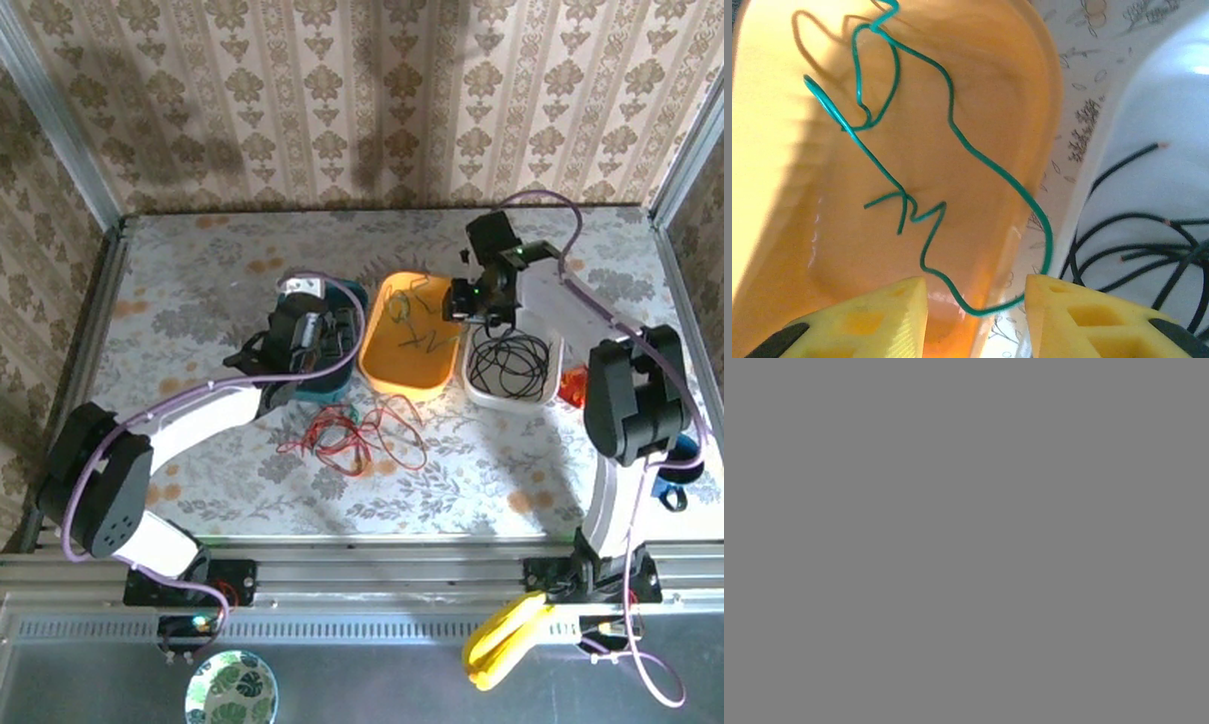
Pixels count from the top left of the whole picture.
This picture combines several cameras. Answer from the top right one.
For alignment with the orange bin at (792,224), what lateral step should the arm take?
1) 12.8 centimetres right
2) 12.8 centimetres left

2) 12.8 centimetres left

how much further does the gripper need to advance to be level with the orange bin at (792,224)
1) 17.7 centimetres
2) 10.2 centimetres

2) 10.2 centimetres

